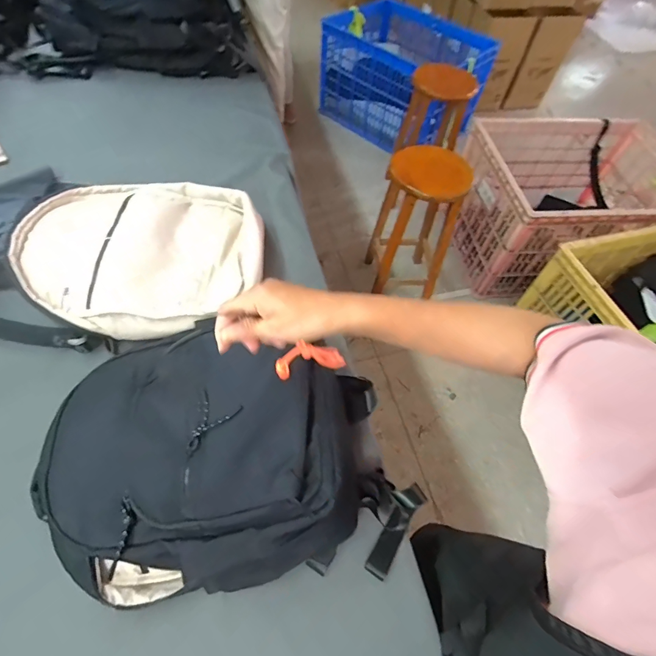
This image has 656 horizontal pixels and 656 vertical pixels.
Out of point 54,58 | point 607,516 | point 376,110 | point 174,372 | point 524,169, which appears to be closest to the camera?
point 607,516

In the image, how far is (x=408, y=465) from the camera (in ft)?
4.39

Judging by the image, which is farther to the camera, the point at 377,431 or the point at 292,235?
the point at 377,431

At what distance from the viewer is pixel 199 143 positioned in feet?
3.01

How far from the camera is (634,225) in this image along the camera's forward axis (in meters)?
1.38

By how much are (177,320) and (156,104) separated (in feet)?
2.67

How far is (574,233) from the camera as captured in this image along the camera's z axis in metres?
1.58

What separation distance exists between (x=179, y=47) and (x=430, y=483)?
5.173ft

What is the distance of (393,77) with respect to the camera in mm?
2315

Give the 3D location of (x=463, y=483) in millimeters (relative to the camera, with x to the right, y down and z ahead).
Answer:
(493, 569, 1336)

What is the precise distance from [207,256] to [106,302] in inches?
6.84

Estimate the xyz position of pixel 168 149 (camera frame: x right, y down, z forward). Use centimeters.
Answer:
(-39.8, -44.6, 91.3)

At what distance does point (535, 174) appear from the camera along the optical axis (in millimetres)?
2105

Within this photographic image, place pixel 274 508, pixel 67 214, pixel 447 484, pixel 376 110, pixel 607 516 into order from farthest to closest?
pixel 376 110 → pixel 447 484 → pixel 67 214 → pixel 274 508 → pixel 607 516

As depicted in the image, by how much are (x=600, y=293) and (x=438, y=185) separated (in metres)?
0.63

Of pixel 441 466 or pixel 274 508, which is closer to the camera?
pixel 274 508

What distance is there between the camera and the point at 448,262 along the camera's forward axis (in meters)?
1.80

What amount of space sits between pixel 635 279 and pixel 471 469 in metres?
0.97

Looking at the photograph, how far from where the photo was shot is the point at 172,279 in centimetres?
58.1

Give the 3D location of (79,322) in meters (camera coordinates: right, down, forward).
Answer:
(-0.361, -0.008, 0.532)

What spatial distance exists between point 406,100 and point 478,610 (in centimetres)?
265.2

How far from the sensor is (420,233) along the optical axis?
5.695 feet

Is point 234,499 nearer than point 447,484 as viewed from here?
Yes
